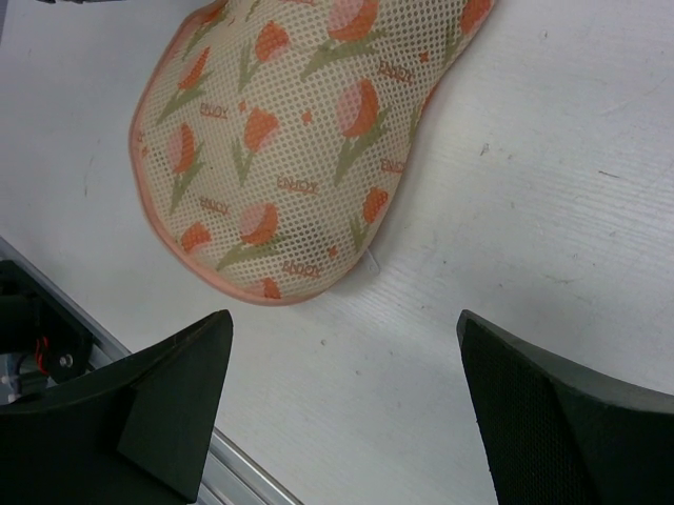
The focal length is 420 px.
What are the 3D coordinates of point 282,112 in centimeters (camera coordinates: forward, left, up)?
(21.2, 3.2, 7.6)

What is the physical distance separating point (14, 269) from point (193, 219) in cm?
40.1

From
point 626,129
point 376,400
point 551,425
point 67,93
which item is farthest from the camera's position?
point 67,93

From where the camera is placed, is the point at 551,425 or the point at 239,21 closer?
the point at 551,425

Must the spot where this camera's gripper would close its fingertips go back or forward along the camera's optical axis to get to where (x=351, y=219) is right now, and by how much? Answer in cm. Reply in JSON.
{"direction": "forward", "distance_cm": 8.2}

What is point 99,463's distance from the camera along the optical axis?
0.231 ft

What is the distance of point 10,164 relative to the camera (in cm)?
51.9

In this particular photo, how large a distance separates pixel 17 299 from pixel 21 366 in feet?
0.326

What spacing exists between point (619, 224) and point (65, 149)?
0.521 meters

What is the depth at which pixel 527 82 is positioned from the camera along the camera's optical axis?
0.222 m

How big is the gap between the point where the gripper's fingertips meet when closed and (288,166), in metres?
0.099

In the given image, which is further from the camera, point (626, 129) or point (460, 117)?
point (460, 117)

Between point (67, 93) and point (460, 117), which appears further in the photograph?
point (67, 93)

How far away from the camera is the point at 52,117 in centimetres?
46.8

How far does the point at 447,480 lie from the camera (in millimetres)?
246

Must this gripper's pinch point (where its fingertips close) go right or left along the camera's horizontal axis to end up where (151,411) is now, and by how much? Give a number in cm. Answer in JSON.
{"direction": "left", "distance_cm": 4.0}

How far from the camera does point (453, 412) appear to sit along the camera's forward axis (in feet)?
0.799

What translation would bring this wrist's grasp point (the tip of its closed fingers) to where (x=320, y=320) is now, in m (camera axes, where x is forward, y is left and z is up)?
(0.139, 0.016, -0.025)

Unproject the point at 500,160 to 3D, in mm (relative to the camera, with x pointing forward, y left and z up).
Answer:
(229, -86, 55)

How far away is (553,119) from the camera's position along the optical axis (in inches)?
8.51

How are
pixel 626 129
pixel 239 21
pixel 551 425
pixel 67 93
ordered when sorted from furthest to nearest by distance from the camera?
pixel 67 93 > pixel 239 21 > pixel 626 129 > pixel 551 425

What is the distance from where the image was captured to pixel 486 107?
0.764 ft

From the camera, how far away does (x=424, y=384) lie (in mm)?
252

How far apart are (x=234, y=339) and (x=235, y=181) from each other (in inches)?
5.96

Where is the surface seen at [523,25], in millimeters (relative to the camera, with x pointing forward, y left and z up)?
(223, -97, 127)

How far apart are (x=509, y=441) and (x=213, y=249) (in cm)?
18.9

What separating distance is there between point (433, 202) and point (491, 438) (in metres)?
0.157
